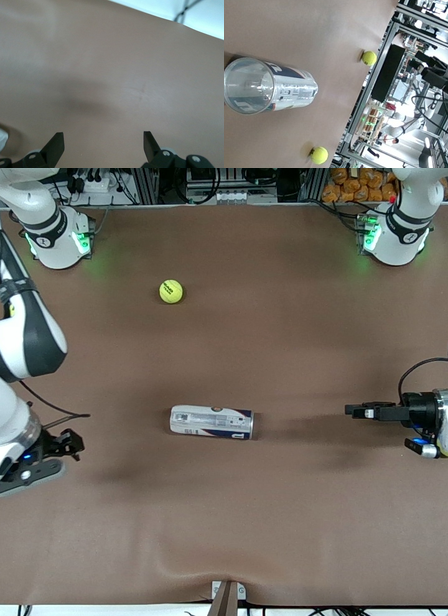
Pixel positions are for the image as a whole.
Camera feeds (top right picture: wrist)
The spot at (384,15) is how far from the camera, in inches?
about 53.6 inches
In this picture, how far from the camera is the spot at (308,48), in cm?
about 62.0 centimeters
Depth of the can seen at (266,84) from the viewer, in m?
about 0.379 meters
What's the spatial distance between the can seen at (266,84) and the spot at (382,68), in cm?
about 188.0 centimeters
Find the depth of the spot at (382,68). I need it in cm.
about 219.3 centimeters
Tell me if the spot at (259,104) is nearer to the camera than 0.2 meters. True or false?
false
